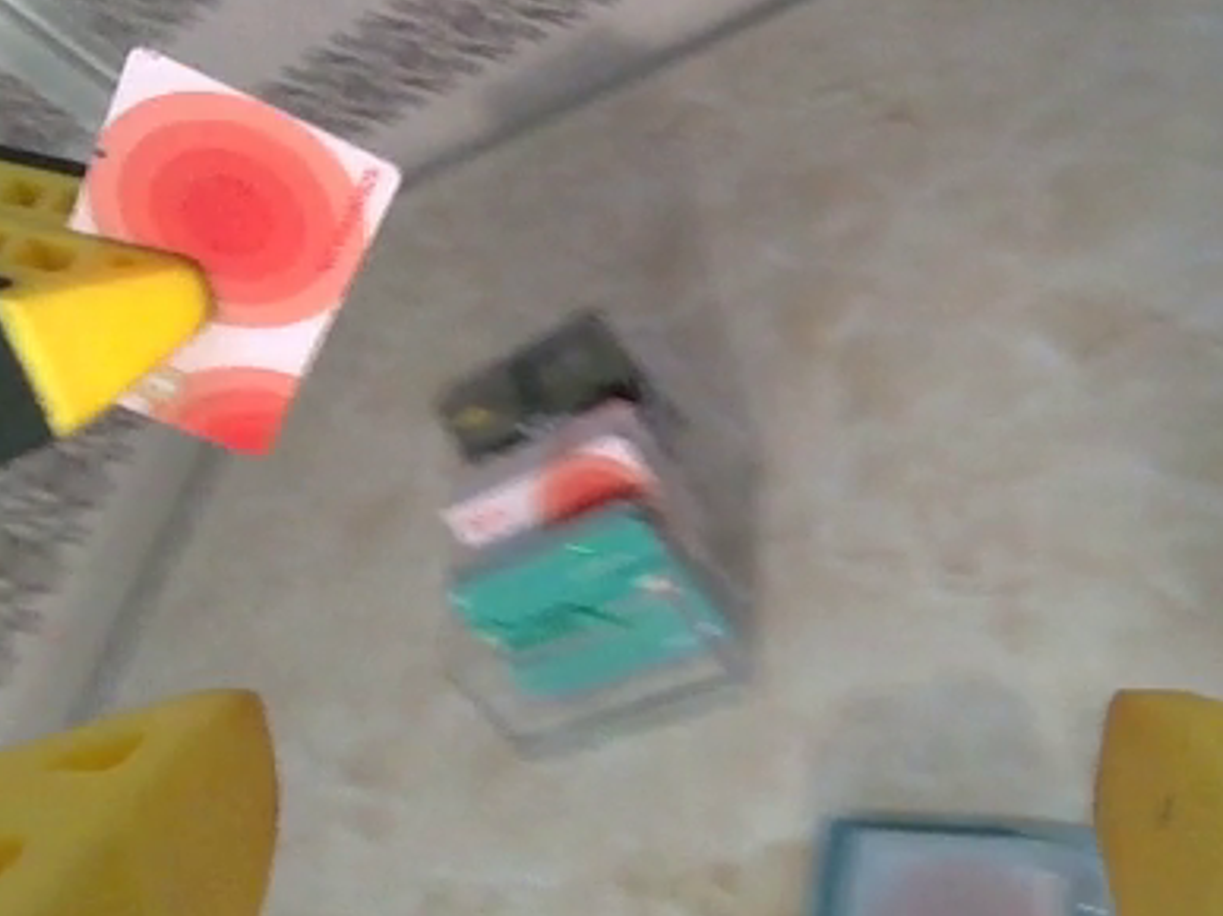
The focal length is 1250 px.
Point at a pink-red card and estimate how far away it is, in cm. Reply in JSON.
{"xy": [206, 175], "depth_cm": 24.0}
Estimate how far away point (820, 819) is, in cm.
35.9
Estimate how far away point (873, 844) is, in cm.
33.3
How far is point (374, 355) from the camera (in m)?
0.743
